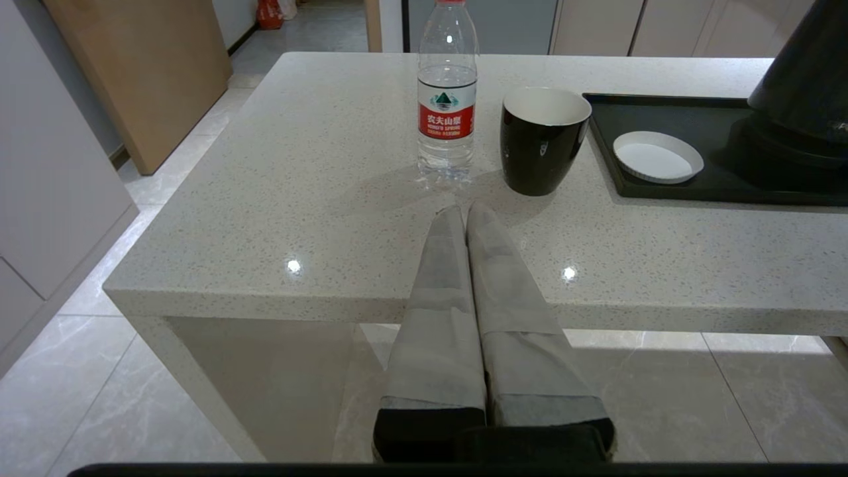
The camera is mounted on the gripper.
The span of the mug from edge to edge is 81 millimeters.
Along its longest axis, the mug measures 121 millimeters.
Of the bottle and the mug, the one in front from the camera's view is the bottle.
